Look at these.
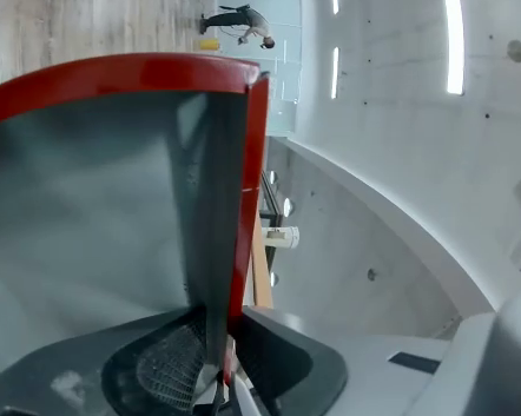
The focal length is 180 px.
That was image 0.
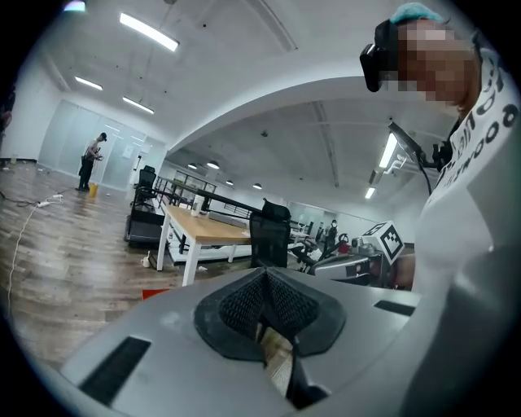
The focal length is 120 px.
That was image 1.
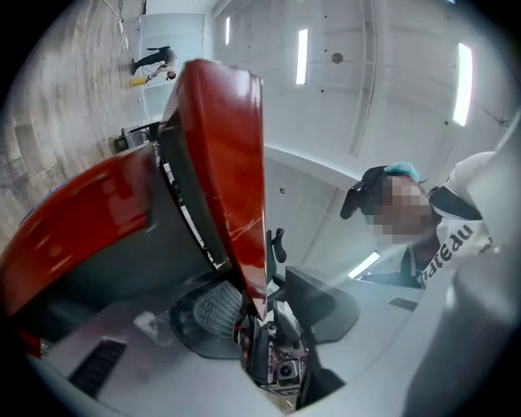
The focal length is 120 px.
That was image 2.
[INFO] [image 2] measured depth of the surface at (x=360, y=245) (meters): 2.66
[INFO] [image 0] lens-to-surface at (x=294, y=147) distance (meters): 4.69
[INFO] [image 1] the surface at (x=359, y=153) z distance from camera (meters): 2.77
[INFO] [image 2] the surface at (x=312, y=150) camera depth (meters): 2.80
